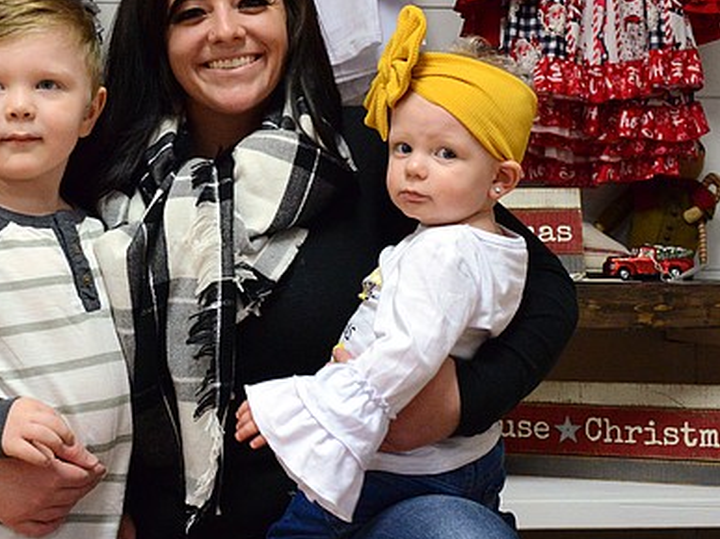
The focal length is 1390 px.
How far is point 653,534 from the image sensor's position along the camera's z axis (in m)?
2.92

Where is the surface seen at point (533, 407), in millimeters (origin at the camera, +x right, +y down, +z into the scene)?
(301, 241, 2488)

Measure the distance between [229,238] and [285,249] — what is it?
0.08m

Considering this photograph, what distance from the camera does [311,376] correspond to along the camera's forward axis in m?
1.50

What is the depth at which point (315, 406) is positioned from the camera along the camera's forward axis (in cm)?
142

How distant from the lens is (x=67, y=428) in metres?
1.36

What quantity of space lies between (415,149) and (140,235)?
1.05 ft

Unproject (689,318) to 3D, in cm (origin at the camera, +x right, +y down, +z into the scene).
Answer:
(53, 8, 229)

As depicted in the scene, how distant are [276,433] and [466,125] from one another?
1.26 feet

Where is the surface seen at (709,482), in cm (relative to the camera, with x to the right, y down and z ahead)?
(58, 35, 240)

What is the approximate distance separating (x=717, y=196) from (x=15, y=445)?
1878mm

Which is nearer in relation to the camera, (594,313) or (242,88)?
(242,88)

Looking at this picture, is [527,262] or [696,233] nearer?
[527,262]

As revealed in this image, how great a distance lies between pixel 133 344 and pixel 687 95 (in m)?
1.54

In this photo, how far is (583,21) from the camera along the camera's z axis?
2.70 meters

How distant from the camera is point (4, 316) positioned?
4.66 feet

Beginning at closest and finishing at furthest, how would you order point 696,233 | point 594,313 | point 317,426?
point 317,426 < point 594,313 < point 696,233

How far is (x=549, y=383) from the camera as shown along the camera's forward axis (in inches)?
97.7

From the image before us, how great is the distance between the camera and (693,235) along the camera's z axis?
284 cm

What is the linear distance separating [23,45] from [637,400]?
1361mm

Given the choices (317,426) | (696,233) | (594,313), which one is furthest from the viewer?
(696,233)

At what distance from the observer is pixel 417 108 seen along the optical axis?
152 cm
